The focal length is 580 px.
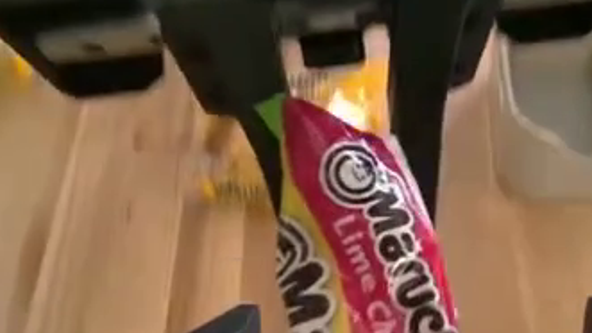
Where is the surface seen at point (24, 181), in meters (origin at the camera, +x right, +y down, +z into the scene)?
(-0.190, 0.012, 0.436)

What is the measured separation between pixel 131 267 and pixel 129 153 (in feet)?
0.30

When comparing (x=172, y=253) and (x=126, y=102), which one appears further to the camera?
(x=126, y=102)

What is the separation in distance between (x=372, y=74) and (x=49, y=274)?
25.4cm

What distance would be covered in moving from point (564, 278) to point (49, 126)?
38.4 centimetres

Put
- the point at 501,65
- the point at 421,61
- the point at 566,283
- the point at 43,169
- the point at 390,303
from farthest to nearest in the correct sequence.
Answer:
the point at 43,169, the point at 501,65, the point at 566,283, the point at 421,61, the point at 390,303

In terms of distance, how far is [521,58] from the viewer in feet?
1.43

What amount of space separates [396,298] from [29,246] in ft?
1.15

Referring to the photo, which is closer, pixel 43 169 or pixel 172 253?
pixel 172 253

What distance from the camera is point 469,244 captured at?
367 mm

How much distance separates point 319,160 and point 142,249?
28.7 centimetres

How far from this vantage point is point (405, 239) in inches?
4.76

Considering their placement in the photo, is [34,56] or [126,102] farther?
[126,102]

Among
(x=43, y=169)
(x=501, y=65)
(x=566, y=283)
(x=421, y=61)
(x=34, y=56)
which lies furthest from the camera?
(x=43, y=169)

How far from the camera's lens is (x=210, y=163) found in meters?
0.38

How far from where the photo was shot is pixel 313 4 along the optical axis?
0.17 m

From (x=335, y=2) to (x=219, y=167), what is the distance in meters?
0.23

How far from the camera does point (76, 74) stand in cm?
19.4

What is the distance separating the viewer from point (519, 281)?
13.72 inches

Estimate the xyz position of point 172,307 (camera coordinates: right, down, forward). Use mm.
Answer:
(-76, 88, 369)

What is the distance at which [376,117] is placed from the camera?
0.39 meters

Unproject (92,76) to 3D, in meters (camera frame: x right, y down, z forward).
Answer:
(-0.064, -0.028, 0.198)

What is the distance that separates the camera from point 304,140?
0.14 m
